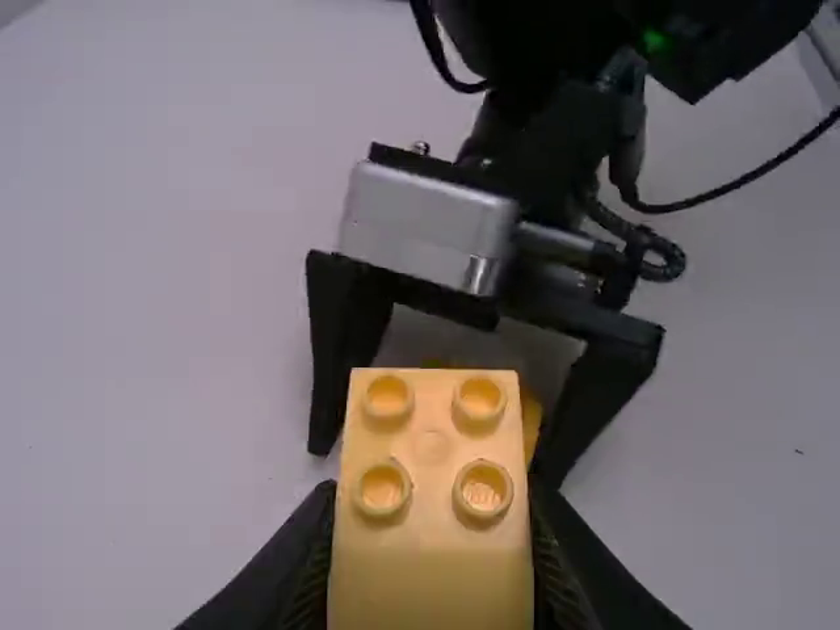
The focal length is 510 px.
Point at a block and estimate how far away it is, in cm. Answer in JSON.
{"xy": [433, 528], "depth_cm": 8.3}
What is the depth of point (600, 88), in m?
0.188
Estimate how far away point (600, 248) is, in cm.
16.7
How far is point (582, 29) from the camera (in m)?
0.176
